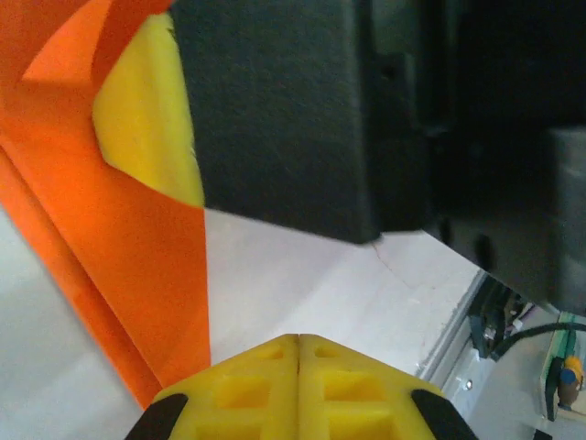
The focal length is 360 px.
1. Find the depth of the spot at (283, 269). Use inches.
Roughly 5.7 in from the viewpoint.
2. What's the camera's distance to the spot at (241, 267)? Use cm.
Roughly 12.9 cm.
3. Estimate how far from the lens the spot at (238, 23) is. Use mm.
59 mm from the camera.
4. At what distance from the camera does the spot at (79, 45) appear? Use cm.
Looks like 8.5 cm.
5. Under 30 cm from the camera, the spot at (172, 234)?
yes
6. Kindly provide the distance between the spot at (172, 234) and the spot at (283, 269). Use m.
It's about 0.051 m.
